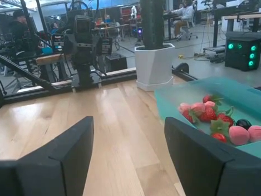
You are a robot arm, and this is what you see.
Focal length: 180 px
Compared with the jaws, the dark berry seen at [243, 125] is off to the right.
Along the gripper's pointing direction, the dark berry seen at [243, 125] lies ahead of the fingertips by 21 centimeters.
